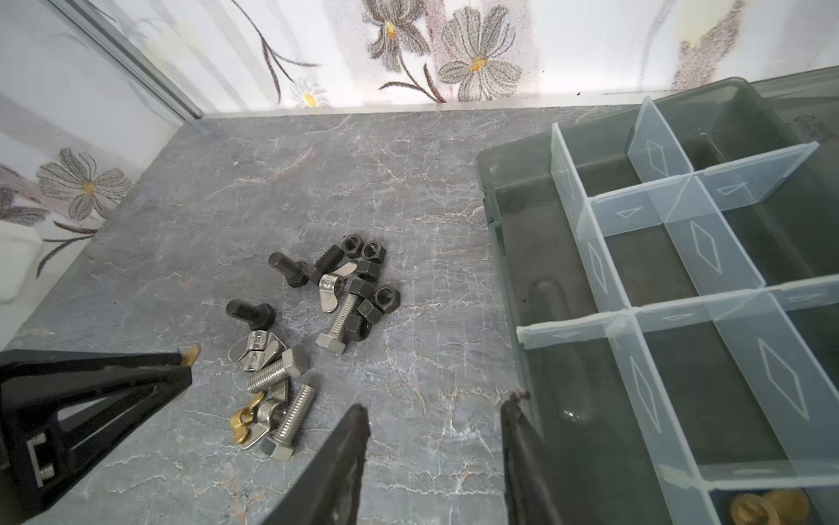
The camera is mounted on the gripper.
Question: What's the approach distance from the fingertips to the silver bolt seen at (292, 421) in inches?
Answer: 3.7

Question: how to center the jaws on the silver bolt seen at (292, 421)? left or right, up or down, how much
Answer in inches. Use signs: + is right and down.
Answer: (-4.2, 5.2)

